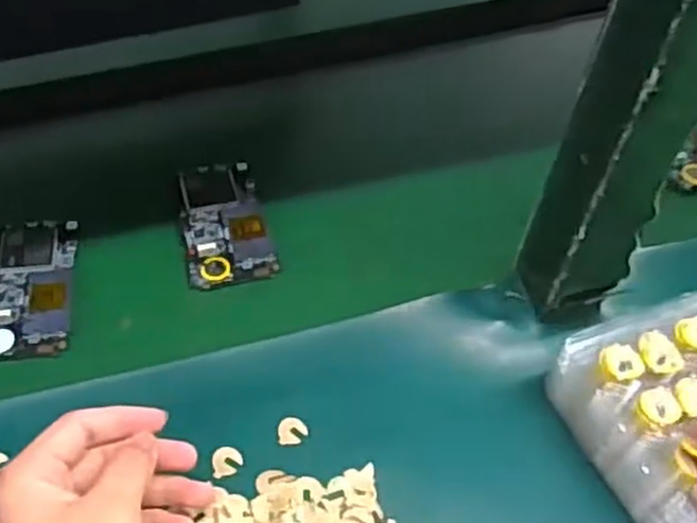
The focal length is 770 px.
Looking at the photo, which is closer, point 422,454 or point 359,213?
point 422,454

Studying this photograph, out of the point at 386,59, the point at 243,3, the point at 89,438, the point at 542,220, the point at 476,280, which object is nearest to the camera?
the point at 89,438

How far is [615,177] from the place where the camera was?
1.391 feet

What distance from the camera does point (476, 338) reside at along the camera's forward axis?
0.511 metres

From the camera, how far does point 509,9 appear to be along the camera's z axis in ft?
2.721

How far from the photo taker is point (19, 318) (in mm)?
504

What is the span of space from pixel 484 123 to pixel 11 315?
580 mm

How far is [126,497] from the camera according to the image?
0.340m

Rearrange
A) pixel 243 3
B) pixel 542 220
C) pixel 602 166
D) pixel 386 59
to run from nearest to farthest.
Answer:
pixel 602 166 < pixel 542 220 < pixel 243 3 < pixel 386 59

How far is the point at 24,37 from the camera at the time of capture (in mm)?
572

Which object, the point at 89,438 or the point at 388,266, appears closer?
the point at 89,438

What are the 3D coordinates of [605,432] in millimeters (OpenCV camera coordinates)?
(139, 94, 445)

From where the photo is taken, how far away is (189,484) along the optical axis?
40.1cm

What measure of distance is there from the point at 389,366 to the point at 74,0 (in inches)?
14.62

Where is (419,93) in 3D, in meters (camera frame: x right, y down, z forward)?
(0.077, -0.189, 0.900)

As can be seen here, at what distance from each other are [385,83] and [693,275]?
443mm

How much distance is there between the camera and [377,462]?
0.453m

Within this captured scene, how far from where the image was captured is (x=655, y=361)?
447 millimetres

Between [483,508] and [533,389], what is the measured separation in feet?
0.280

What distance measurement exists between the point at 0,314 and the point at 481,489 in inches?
13.08

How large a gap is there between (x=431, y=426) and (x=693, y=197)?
0.310 m

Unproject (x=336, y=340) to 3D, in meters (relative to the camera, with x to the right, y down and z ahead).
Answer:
(-0.009, 0.051, 0.501)

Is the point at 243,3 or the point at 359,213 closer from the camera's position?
the point at 359,213
